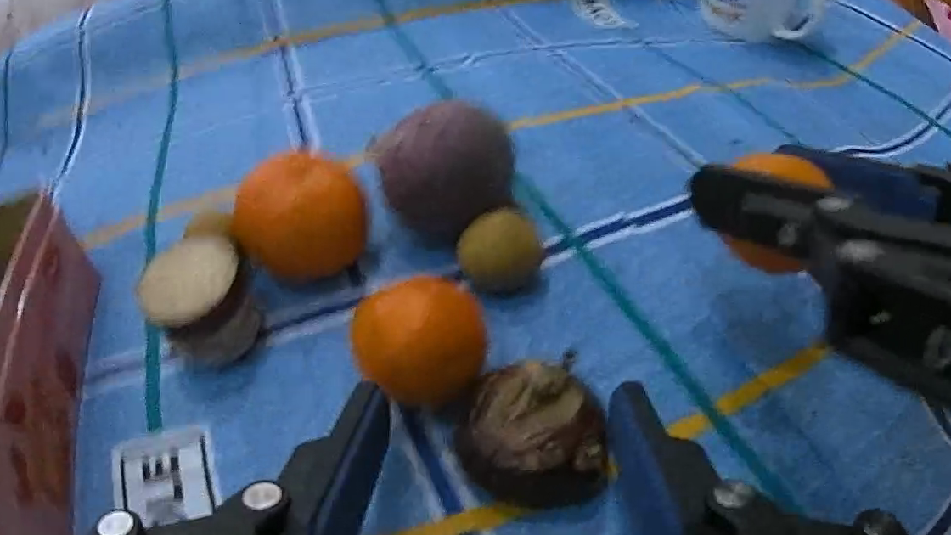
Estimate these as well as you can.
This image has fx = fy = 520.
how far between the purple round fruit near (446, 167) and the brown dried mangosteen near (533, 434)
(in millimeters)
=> 88 millimeters
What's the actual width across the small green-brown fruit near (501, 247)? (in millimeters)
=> 27 millimeters
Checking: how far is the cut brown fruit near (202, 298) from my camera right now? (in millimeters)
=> 132 millimeters
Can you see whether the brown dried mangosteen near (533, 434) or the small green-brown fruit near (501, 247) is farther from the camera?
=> the small green-brown fruit
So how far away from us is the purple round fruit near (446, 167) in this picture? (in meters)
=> 0.163 meters
